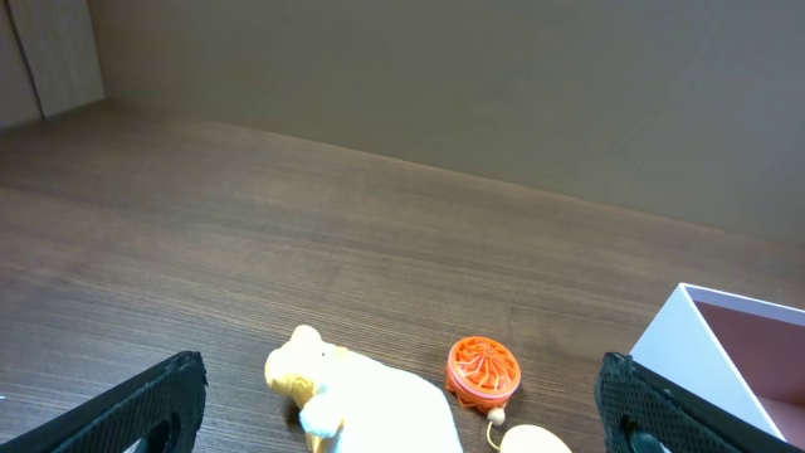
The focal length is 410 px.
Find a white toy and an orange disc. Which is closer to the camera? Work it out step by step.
White toy: at (365, 403), depth ≈ 20.1 cm
Orange disc: at (484, 370), depth ≈ 28.6 cm
Compare the depths: 20.1 < 28.6
Answer: white toy
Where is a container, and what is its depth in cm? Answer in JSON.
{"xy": [705, 359], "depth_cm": 25.2}
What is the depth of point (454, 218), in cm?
50.8
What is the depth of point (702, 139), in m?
0.55
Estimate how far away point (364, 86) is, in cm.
58.0
